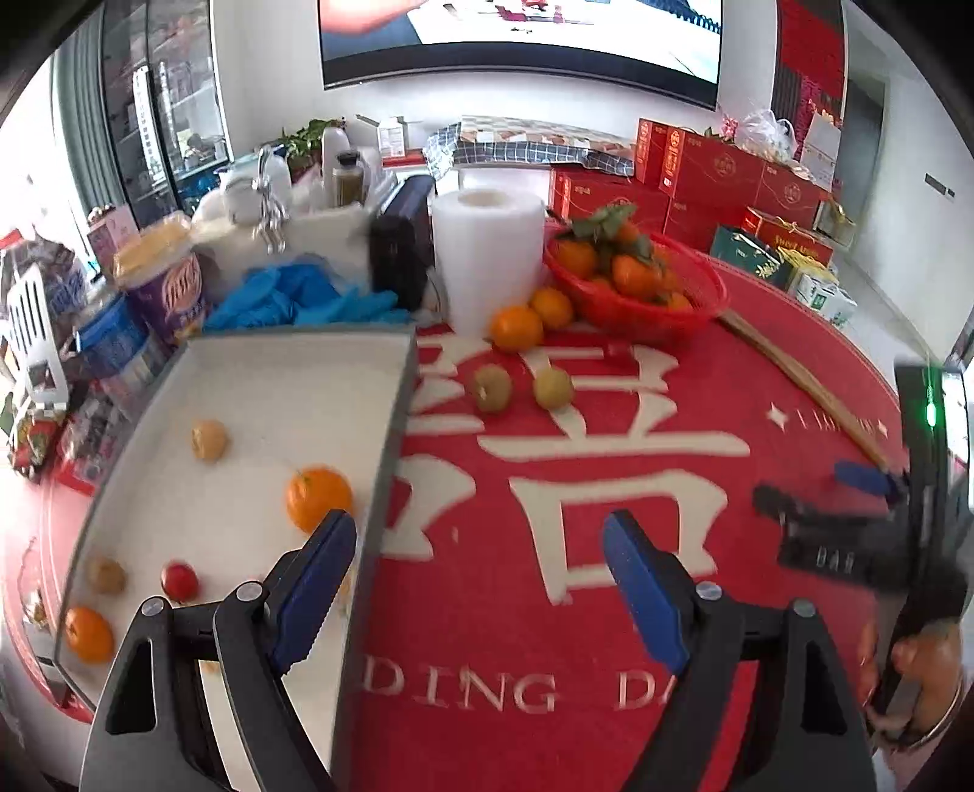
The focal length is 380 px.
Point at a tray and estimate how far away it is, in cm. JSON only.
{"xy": [296, 397], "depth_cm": 23.7}
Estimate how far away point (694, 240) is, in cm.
118.1
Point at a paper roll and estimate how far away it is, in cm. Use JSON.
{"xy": [488, 234], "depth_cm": 21.8}
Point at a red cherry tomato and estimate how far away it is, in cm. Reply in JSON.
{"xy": [181, 584], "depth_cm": 13.2}
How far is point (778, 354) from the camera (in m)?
0.263
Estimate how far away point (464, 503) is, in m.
0.193
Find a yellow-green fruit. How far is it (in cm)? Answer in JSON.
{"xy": [553, 386], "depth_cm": 21.8}
